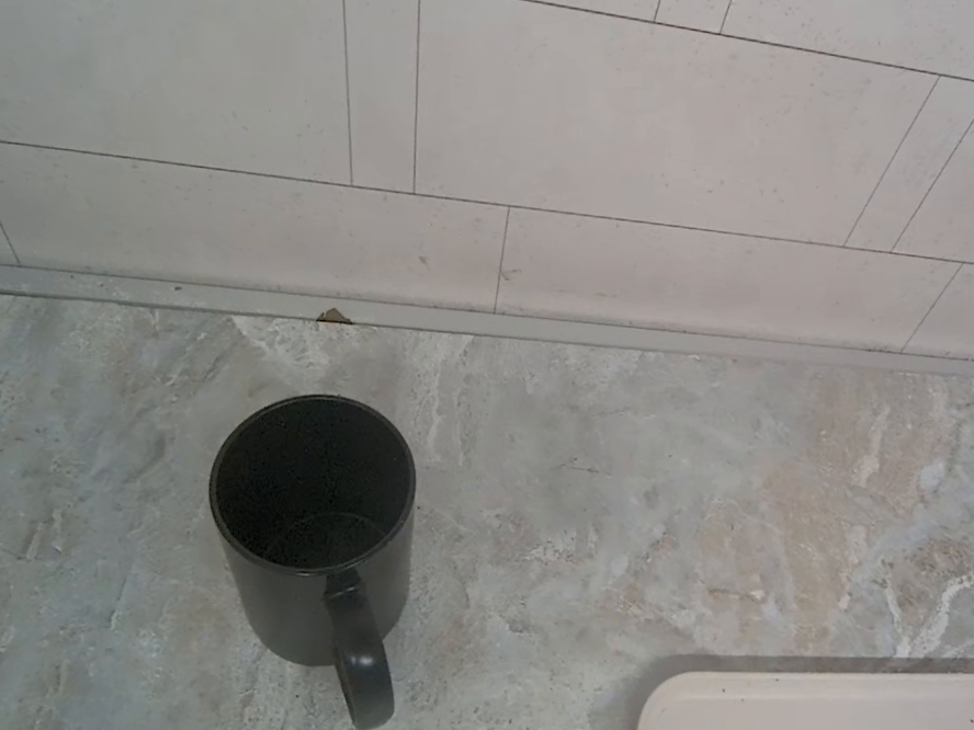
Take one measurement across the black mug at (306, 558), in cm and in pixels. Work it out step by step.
Physical size ≈ 11.5 cm
Opposite edges: (299, 663), (319, 395)
Size in the image = √((319 - 299)² + (663 - 395)²) = 269 px
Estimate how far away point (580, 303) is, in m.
0.540
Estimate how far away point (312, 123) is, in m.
0.422
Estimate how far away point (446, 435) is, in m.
0.445
